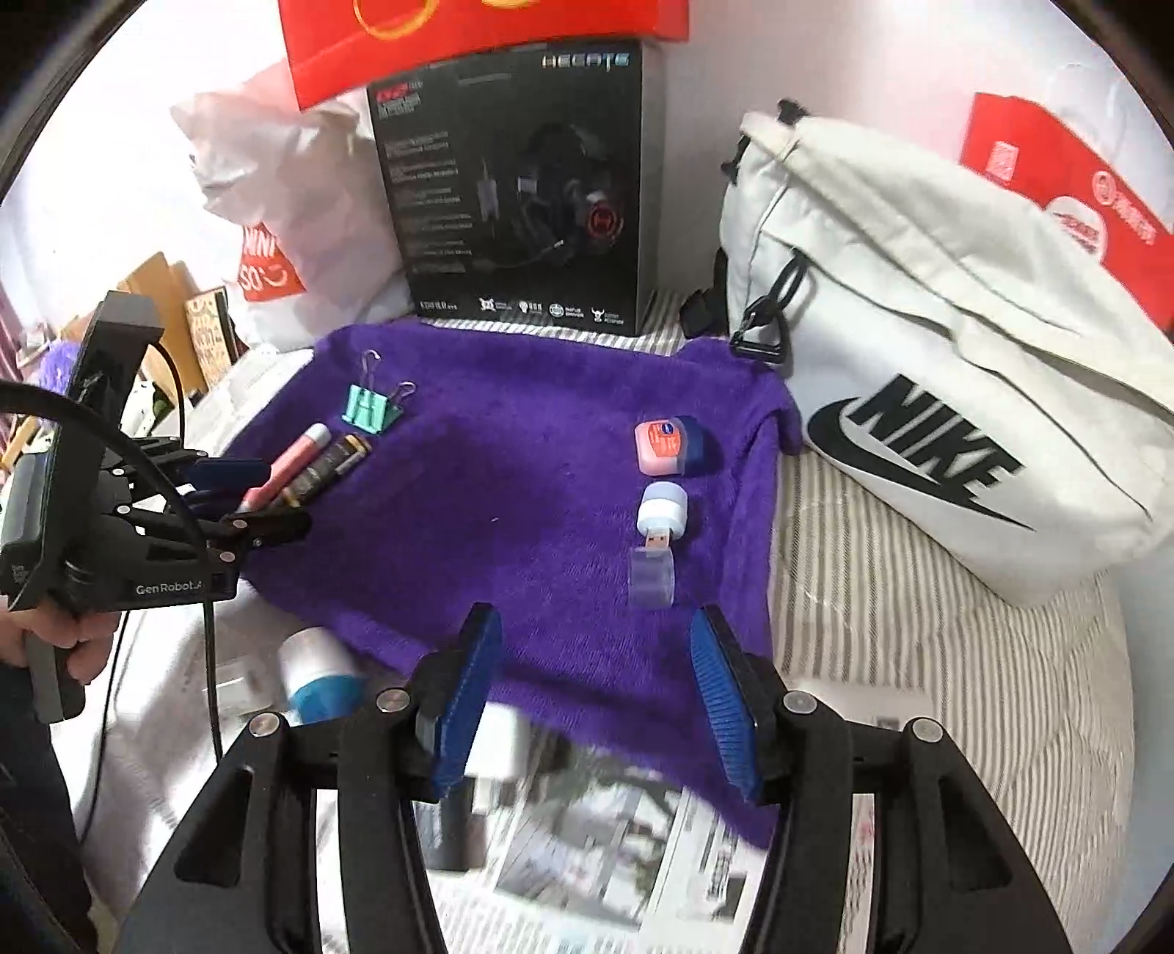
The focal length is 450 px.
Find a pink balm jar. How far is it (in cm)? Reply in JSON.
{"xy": [670, 445], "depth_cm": 23.7}
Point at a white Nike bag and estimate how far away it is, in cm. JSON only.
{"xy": [968, 365], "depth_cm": 15.4}
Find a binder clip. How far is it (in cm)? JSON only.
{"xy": [373, 412], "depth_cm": 27.3}
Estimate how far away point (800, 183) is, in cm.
16.8
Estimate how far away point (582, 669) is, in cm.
18.4
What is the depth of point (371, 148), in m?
0.271
